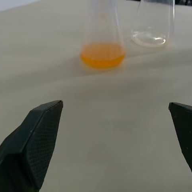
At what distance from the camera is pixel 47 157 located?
0.249 ft

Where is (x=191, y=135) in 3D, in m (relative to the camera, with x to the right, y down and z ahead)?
(0.046, 0.019, 0.073)

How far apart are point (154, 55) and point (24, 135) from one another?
277 millimetres

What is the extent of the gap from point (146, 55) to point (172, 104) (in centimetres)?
20.6

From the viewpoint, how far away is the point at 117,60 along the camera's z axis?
0.857 feet

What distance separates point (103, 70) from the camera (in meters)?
0.25

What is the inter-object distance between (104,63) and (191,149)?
7.96 inches

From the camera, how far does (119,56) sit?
266 mm

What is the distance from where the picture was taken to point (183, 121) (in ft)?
0.27

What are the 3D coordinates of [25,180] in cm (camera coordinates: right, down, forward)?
(-2.7, 3.3, 6.2)

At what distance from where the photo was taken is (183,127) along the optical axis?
8.1cm

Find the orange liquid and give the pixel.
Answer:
(102, 55)

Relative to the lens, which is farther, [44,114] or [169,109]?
[169,109]

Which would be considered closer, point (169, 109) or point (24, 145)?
point (24, 145)

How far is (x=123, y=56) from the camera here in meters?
0.27

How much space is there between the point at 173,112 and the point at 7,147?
8.9 cm

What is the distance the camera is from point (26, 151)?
5.9cm
